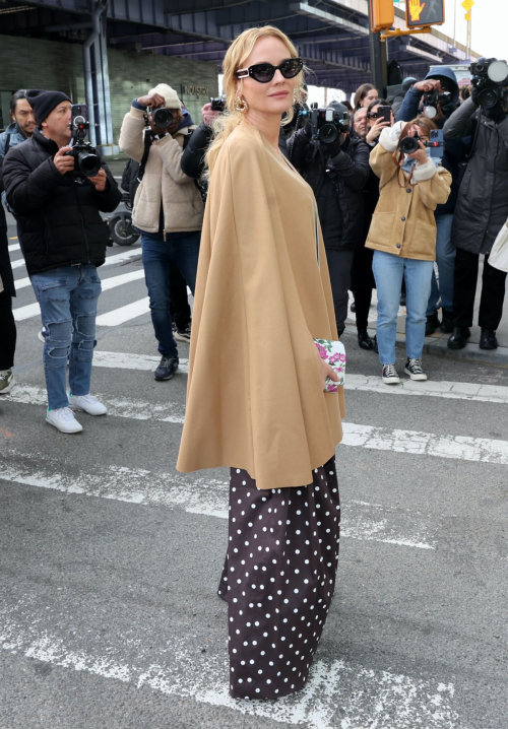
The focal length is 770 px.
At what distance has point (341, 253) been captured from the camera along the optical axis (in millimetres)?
6145

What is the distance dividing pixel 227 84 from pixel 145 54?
4096cm

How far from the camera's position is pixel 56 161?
462cm

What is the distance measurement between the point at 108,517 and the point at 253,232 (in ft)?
7.29

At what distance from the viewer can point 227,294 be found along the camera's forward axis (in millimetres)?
2383

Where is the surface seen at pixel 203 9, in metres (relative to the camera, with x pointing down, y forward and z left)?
(-14.31, 30.84, 2.03)

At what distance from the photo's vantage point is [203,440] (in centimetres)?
252

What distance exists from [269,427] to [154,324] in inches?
155

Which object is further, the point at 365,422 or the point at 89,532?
the point at 365,422

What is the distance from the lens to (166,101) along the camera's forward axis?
569 cm

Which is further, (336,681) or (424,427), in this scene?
(424,427)

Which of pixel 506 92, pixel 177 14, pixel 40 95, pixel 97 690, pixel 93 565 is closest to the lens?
pixel 97 690

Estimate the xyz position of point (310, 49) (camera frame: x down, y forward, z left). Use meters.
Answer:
(-18.19, 44.12, -3.25)

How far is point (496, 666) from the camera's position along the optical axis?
275 cm

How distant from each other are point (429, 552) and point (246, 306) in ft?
6.01

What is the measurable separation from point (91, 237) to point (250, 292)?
295 cm

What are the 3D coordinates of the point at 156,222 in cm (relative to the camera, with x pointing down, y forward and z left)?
(-107, 580, 74)

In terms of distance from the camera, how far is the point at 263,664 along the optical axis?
2.53m

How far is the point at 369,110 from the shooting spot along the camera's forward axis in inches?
268

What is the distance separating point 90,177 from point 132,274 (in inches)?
257

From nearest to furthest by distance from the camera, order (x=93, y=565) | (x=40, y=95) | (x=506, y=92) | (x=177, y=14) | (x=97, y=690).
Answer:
(x=97, y=690)
(x=93, y=565)
(x=40, y=95)
(x=506, y=92)
(x=177, y=14)

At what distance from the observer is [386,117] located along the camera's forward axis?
621 centimetres

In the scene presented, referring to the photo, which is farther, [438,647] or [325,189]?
[325,189]
